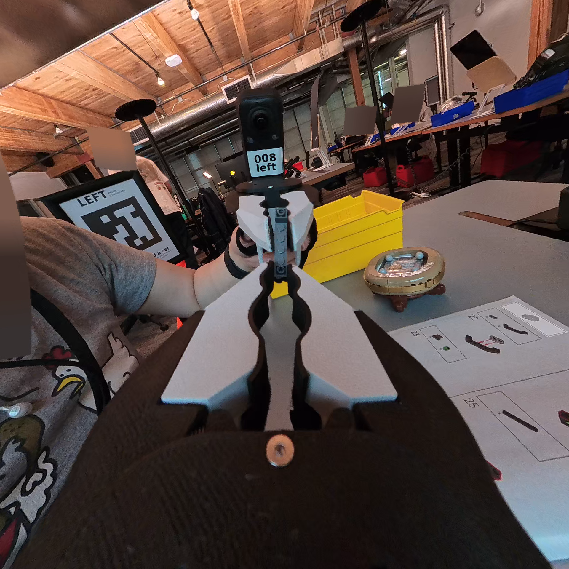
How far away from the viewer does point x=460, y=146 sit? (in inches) About 97.7 inches from the camera.
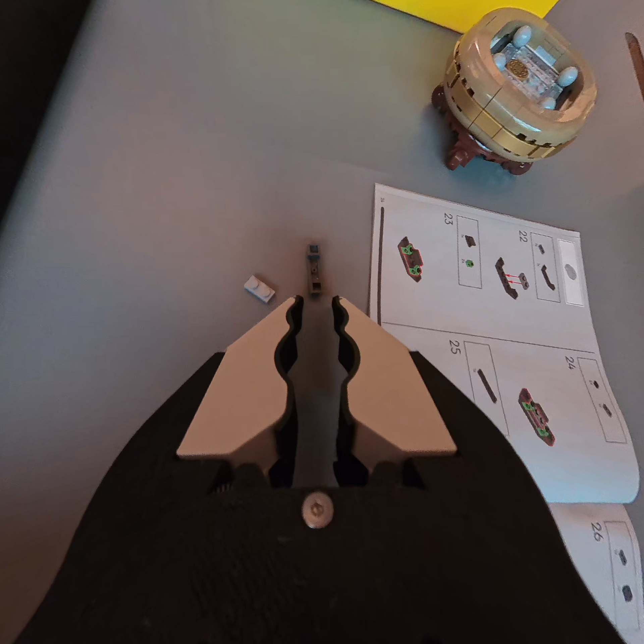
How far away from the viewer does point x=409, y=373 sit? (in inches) About 3.4 inches from the camera.
